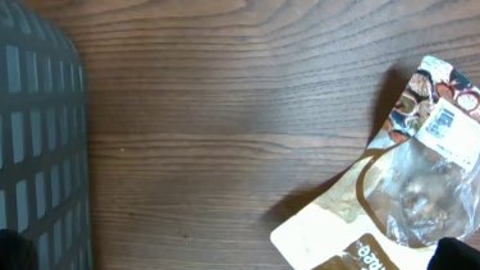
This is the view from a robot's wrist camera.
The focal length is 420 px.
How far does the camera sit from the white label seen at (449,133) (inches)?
12.6 inches

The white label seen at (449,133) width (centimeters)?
4.9 centimeters

